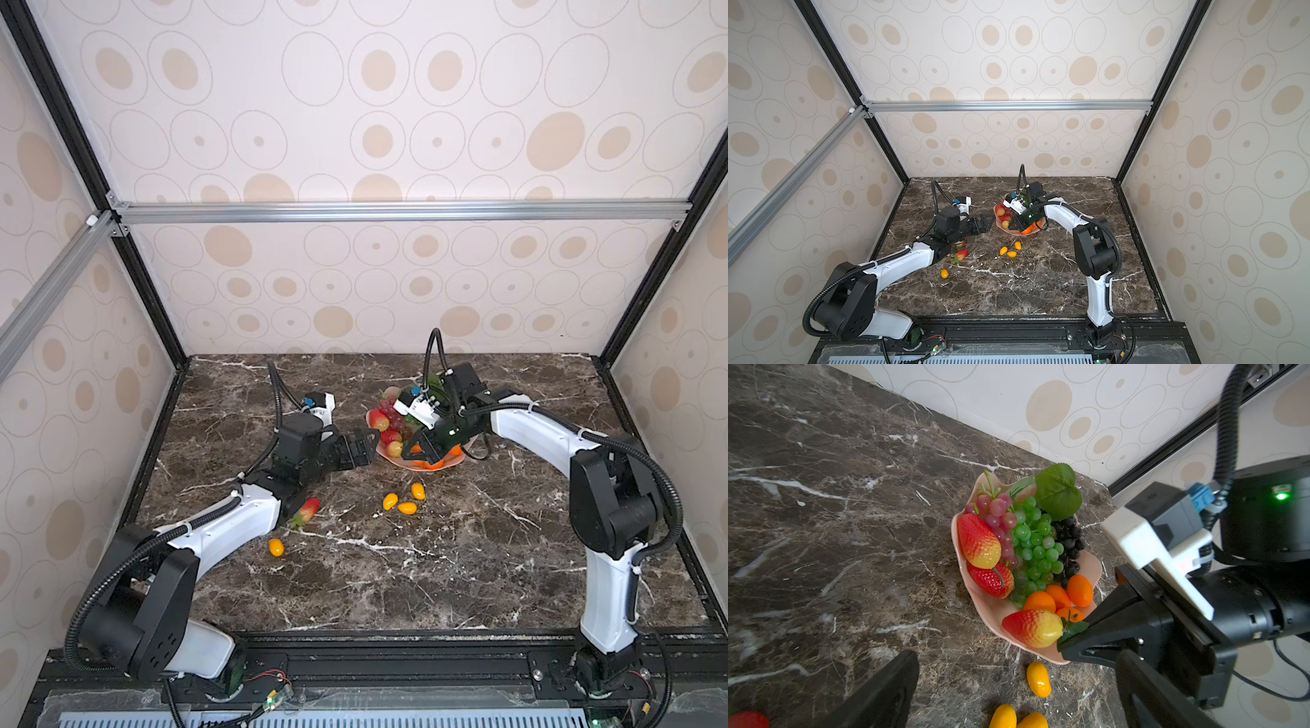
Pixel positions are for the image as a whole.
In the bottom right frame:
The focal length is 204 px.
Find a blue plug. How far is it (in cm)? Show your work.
Pixel: (1200, 496)
Edge pixels: (1195, 483), (1207, 506)
Size in the image = √((1207 − 1195)² + (506 − 483)²) = 26 px
True size ≈ 1.6 cm
Distance = focal length × true size / size in the image = 204 × 1.6 / 26 = 12.6 cm
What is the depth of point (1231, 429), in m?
0.12
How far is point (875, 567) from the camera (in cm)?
21.6
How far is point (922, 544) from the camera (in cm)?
25.6
